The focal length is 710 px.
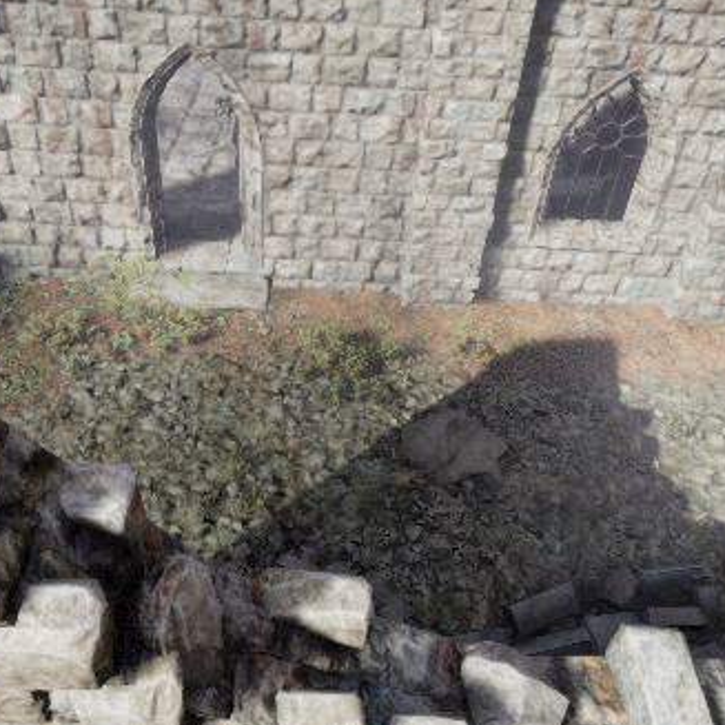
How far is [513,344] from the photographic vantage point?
12420mm

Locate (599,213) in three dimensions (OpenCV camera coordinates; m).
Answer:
(5.15, -3.30, 15.14)

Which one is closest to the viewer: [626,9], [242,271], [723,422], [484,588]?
[484,588]

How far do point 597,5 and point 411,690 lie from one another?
935 cm

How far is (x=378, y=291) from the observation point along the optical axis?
13.2 metres

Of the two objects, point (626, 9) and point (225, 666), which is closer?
point (225, 666)

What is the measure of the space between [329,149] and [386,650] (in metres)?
8.73

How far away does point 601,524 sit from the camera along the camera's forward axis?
9.81 metres

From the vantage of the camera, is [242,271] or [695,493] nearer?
[695,493]

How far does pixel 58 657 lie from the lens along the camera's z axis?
2710mm

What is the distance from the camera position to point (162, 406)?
1077 centimetres

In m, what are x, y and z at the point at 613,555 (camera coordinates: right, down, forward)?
(3.17, 2.36, 9.47)

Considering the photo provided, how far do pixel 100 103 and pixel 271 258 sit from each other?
387 cm

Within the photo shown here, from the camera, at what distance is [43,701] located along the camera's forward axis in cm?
311

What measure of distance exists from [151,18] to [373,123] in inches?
143

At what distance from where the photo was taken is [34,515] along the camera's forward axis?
2925 millimetres

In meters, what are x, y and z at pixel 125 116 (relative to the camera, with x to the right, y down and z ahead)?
(-3.74, -3.90, 10.69)

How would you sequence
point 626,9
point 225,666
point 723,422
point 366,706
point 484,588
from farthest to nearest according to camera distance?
point 723,422, point 626,9, point 484,588, point 366,706, point 225,666

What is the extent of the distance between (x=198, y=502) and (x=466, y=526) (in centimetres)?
347

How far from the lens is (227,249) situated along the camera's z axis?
1310 centimetres

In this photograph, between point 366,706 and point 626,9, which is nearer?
point 366,706

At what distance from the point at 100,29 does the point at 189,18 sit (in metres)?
1.32

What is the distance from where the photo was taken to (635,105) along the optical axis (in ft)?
49.5
